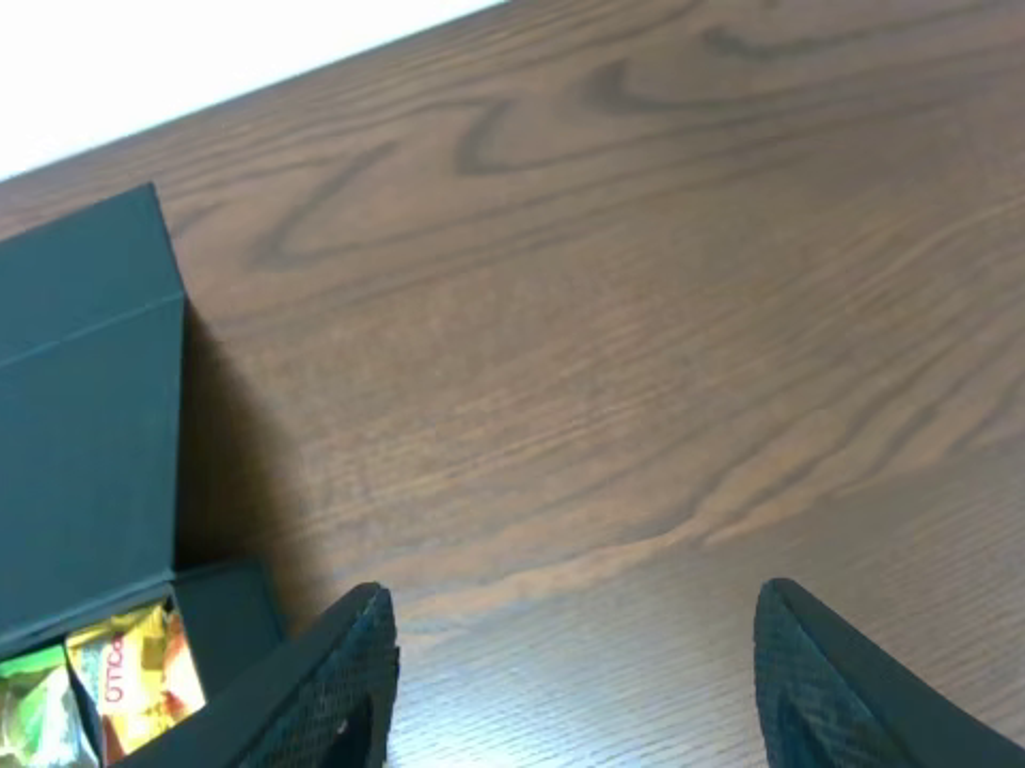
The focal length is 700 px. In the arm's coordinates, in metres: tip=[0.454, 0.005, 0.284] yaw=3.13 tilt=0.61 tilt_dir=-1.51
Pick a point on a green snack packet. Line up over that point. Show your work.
Green snack packet: pixel (39, 700)
Spot straight below the gripper: (597, 539)
Gap right in the picture ~ -0.285 m
Gap up in the picture ~ -0.082 m
Picture right, in the arm's axes = (cos(yaw), sin(yaw)) = (cos(3.13), sin(3.13)) = (-1.000, 0.012)
Picture up, in the arm's axes = (-sin(yaw), cos(yaw)) = (-0.012, -1.000)
Move = gap right * picture right + gap up * picture up = -0.285 * (-1.000, 0.012) + (-0.082) * (-0.012, -1.000) = (0.286, 0.079) m
Goal = tip + move = (0.454, 0.005) + (0.286, 0.079) = (0.740, 0.084) m
Length of the move = sqrt(0.286**2 + 0.079**2) = 0.297 m
Lined up already (within 0.02 m)? 0.297 >= 0.02, so no
